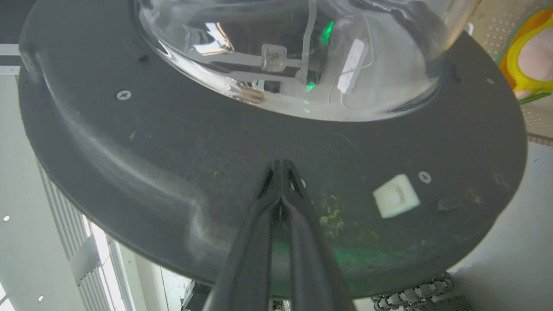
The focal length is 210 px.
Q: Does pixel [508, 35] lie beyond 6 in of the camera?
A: yes
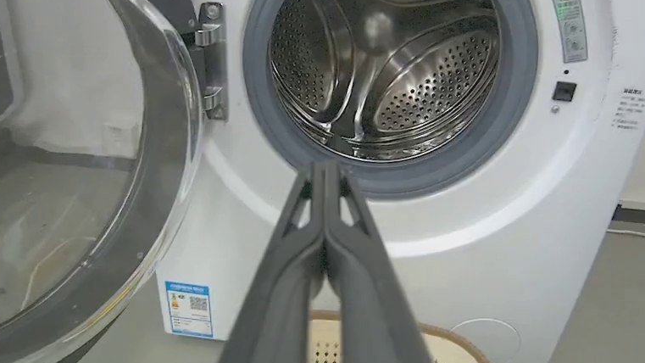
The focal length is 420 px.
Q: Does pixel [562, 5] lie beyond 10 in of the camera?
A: yes
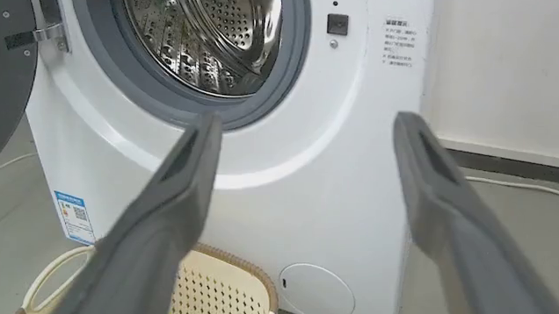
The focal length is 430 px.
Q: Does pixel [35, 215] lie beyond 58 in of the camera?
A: no
